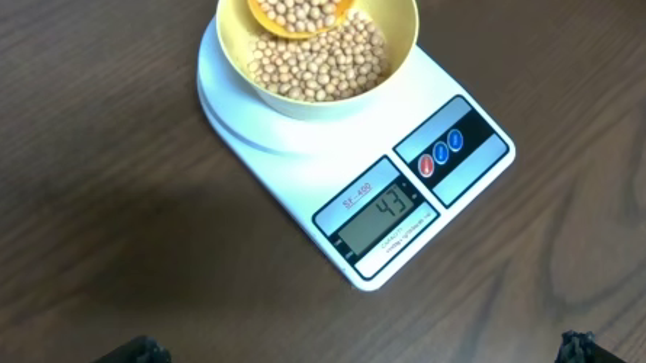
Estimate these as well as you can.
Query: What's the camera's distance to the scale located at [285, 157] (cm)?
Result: 32.0 cm, roughly.
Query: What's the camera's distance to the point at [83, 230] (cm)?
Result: 32.8 cm, roughly.
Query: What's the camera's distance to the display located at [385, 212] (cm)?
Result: 30.9 cm, roughly.
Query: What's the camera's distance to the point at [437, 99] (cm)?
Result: 33.6 cm, roughly.
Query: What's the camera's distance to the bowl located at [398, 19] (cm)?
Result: 30.8 cm, roughly.
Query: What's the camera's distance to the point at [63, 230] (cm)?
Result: 32.8 cm, roughly.
